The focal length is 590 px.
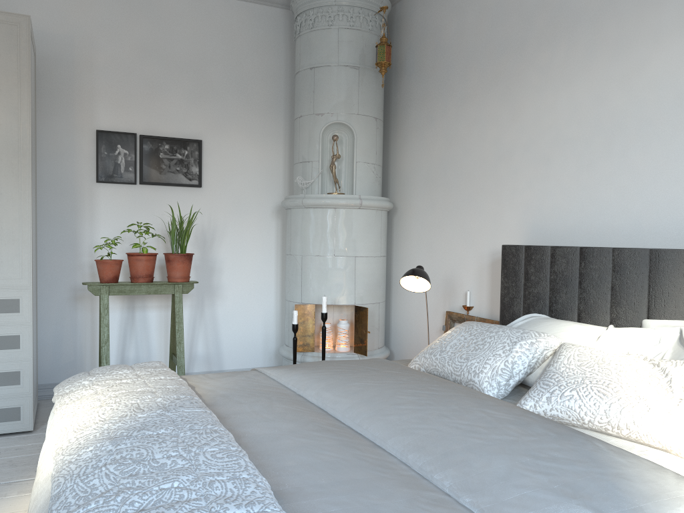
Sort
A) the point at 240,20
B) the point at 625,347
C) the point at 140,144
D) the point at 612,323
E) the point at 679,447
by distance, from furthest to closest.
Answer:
the point at 240,20 > the point at 140,144 > the point at 612,323 > the point at 625,347 > the point at 679,447

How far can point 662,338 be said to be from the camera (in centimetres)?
203

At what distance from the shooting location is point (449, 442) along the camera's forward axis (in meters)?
1.38

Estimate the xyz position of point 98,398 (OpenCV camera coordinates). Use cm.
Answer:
(-69, 37, 168)

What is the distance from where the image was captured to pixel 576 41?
274cm

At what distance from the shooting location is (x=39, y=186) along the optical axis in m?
3.76

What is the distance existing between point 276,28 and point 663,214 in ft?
10.1

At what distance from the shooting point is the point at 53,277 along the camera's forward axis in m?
3.82

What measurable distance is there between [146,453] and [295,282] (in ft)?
8.99

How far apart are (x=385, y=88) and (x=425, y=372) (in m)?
2.71

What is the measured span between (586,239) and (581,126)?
52cm

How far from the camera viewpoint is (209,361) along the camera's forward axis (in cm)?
428

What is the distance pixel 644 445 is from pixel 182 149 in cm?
342

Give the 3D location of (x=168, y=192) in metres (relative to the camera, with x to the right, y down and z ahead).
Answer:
(-1.20, -0.52, 4.09)

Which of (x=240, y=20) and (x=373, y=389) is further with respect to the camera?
(x=240, y=20)

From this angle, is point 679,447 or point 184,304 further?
point 184,304

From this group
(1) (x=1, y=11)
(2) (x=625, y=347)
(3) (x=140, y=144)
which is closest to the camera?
(2) (x=625, y=347)

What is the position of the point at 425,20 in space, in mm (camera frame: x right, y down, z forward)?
(551, -1624, 3893)

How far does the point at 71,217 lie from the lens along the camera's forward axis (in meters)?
3.85

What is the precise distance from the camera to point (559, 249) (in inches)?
103

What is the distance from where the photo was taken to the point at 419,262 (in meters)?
3.98

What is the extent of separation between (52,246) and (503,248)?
2804 millimetres

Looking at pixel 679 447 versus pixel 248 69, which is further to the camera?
pixel 248 69
